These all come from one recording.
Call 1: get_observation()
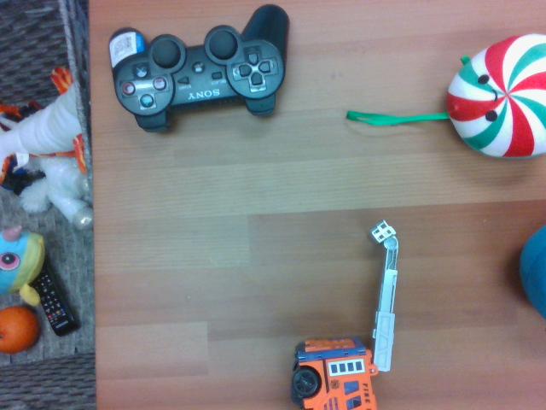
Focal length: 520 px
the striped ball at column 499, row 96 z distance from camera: 40.7 cm
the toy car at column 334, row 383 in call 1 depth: 40.1 cm
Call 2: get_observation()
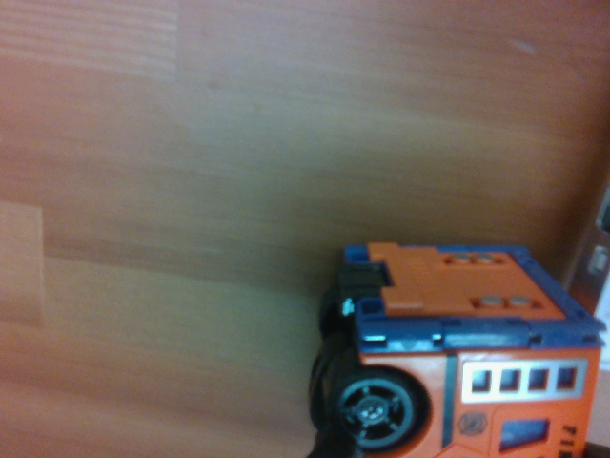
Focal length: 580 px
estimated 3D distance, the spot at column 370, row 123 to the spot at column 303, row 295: 5.7 cm
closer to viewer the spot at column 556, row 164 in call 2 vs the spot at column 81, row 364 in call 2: the spot at column 556, row 164 in call 2
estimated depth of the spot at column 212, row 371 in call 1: 46.1 cm
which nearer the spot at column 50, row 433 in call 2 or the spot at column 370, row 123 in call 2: the spot at column 370, row 123 in call 2
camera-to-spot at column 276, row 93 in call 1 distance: 48.2 cm
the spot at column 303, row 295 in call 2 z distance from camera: 18.1 cm
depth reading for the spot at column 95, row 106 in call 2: 17.0 cm
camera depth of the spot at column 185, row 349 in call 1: 46.3 cm
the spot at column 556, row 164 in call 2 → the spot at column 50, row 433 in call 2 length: 19.1 cm
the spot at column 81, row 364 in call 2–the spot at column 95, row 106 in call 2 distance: 8.8 cm
